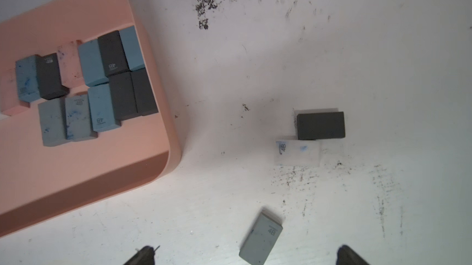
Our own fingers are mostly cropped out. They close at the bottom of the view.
[request] How far left or right of the fingertips is the white eraser at (x=297, y=153)? In mm, please.
[reply] 50 mm to the right
[request] What 3D move, in the hand's own frame, puts the fingertips on the black eraser at (x=317, y=125)? In mm, please.
[reply] 71 mm to the right; 26 mm up; 115 mm forward
[request] Looking at the image, does the salmon-pink storage box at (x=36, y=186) sit to the right of the end effector?
[reply] no
[request] What distance separates the salmon-pink storage box from the camera? In mm, please.
[reply] ~205 mm
